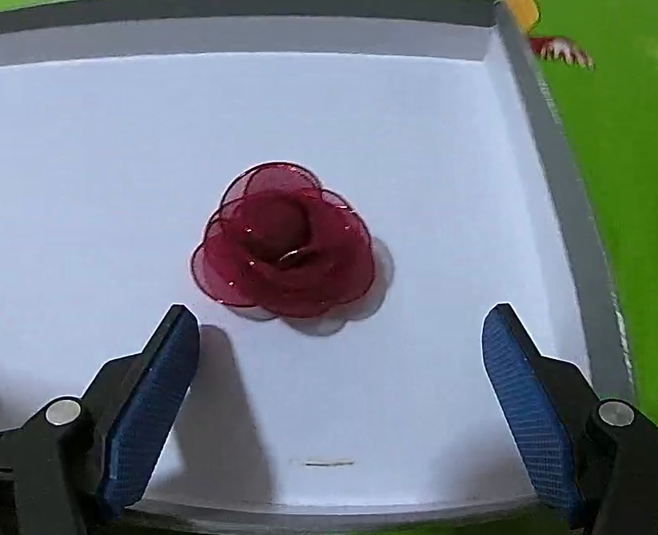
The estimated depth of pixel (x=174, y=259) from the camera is 139 millimeters.
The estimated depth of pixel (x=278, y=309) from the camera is 127 millimeters.
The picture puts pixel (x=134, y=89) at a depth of 174 millimeters.
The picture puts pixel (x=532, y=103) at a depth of 147 millimeters.
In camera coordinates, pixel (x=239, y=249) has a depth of 129 millimeters.
